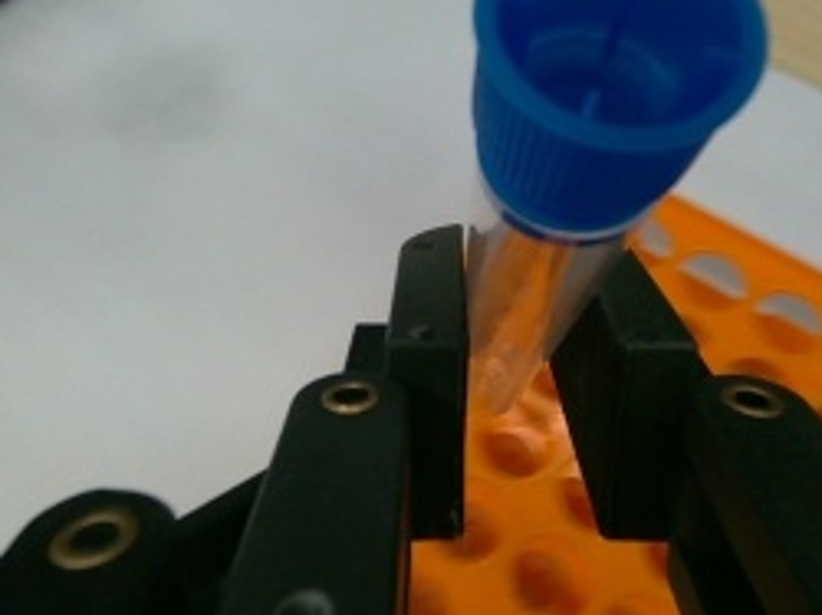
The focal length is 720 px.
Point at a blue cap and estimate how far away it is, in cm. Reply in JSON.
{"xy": [619, 8], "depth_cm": 5.7}
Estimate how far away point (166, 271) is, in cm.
24.9
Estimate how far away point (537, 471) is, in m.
0.171
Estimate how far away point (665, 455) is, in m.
0.075
